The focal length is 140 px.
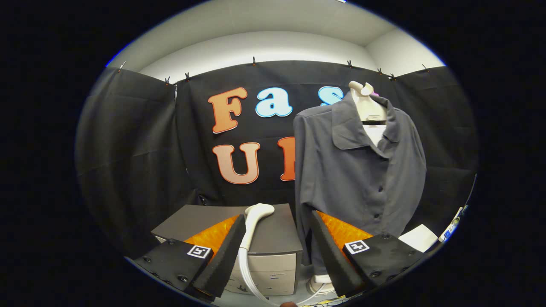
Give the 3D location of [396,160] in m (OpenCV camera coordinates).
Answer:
(0.343, 0.003, 0.294)

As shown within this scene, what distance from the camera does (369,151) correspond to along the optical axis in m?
0.297

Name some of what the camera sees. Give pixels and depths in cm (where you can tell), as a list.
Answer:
- white sheet [420,236]
- white mannequin torso [370,108]: 30.8 cm
- dark grey button-up shirt [360,170]: 30.8 cm
- grey box [273,232]: 40.3 cm

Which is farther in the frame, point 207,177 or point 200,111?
point 207,177

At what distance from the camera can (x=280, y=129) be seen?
94.1 centimetres

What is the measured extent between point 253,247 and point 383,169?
445mm

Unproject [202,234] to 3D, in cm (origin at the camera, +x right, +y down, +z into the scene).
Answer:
(-6.3, 7.4, 9.0)

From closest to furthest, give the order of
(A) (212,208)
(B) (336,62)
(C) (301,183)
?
(C) (301,183) < (A) (212,208) < (B) (336,62)

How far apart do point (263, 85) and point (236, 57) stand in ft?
1.486

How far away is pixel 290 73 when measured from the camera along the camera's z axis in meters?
0.856

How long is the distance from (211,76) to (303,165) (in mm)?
1083

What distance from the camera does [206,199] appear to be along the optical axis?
1.105 m

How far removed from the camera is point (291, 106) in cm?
90.9

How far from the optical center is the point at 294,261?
303mm

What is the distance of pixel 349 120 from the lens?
297 millimetres

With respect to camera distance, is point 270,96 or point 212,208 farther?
point 270,96

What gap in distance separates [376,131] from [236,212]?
0.633m

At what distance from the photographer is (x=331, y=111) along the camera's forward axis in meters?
0.316
